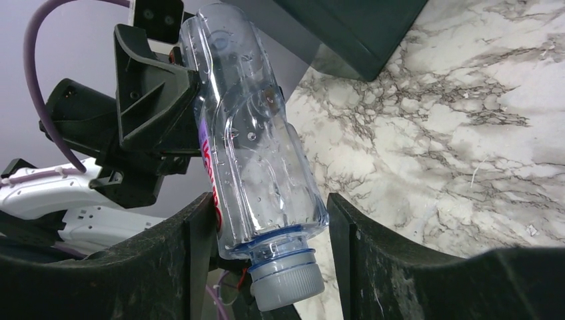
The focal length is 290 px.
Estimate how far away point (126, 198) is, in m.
0.341
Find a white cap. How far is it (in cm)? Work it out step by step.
Position in the image: (287, 278)
Edge pixels: (254, 291), (319, 270)
Size in the image = sqrt((319 - 254)**2 + (291 - 270)**2) = 68 px
Real size ~ 2.9 cm
Depth = focal length * real size / size in the image = 290 * 2.9 / 68 = 12.4 cm
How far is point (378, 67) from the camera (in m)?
0.532
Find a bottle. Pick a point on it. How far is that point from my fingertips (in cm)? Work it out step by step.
Where the fingertips would meet: pixel (271, 197), depth ~ 14.9 cm
Bottle: pixel (271, 213), depth ~ 12.2 cm
Ahead = object depth - fingertip depth = 12.2 - 14.9 = -2.7 cm
Right of the fingertips ~ 0.1 cm
Down from the fingertips ~ 0.3 cm
Total distance = sqrt(ahead**2 + right**2 + down**2) = sqrt((-2.7)**2 + 0.1**2 + 0.3**2) = 2.7 cm
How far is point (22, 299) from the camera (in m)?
0.041
